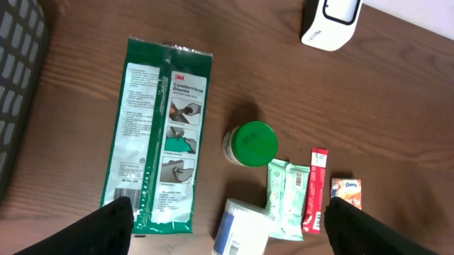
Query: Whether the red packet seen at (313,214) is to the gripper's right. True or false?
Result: true
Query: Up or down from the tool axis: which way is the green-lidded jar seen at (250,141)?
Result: down
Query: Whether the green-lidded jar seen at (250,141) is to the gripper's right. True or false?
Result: true
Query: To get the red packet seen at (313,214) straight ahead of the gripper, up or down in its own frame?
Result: down
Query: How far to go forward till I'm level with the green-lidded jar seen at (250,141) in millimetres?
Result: approx. 218 mm
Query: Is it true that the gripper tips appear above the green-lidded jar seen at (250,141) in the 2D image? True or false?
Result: false
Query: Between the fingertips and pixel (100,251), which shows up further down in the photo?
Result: pixel (100,251)
